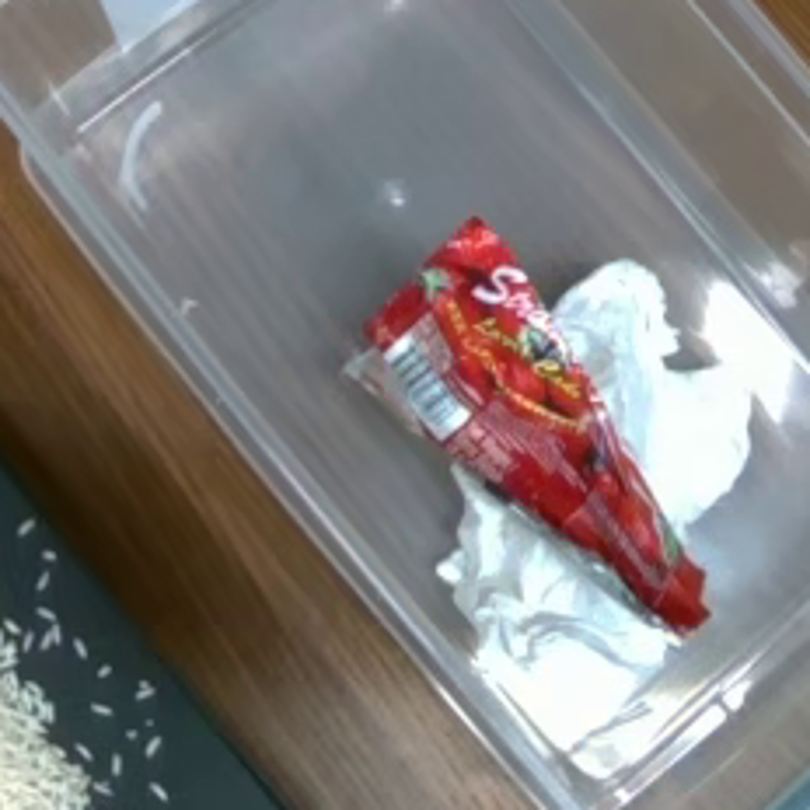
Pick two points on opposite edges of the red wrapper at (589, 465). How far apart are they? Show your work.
Real size ~ 12.4 cm
Opposite edges: (410, 286), (704, 580)
Apparent size = sqrt((704 - 410)**2 + (580 - 286)**2) = 416 px
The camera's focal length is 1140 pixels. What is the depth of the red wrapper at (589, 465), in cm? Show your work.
Depth = focal length * real size / apparent size = 1140 * 12.4 / 416 = 34.0 cm
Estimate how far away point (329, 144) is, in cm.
40.8
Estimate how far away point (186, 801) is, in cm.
36.6
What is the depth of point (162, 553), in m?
0.38
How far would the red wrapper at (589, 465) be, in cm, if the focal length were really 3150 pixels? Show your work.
Depth = focal length * real size / apparent size = 3150 * 12.4 / 416 = 93.9 cm
